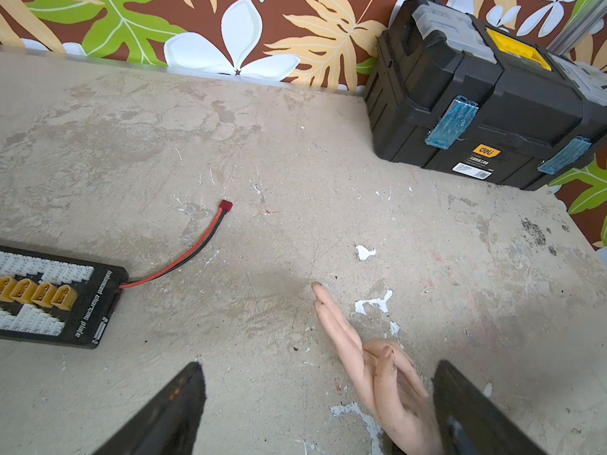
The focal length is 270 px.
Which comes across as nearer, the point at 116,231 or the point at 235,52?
the point at 116,231

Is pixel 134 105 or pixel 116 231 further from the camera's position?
pixel 134 105

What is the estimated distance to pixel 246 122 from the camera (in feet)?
1.43

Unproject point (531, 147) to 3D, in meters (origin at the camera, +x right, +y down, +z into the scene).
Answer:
(0.392, -0.129, 0.439)

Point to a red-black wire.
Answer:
(198,246)

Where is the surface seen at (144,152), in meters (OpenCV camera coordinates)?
(-0.202, -0.090, 0.364)

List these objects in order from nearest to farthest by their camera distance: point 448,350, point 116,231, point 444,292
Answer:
point 116,231
point 448,350
point 444,292

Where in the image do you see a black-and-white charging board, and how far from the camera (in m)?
[20,295], 0.244 m

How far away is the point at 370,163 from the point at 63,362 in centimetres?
44.5

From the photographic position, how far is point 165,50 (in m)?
0.46

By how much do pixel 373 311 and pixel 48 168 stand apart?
0.40 m

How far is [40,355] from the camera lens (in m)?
0.24

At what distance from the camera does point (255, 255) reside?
1.098 ft

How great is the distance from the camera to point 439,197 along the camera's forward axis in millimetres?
479

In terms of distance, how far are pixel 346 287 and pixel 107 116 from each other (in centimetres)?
37.6

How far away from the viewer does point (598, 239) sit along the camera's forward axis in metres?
0.58

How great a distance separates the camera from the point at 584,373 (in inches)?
14.88

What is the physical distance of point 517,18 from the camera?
0.54 metres

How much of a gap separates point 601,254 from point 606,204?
10.6 cm
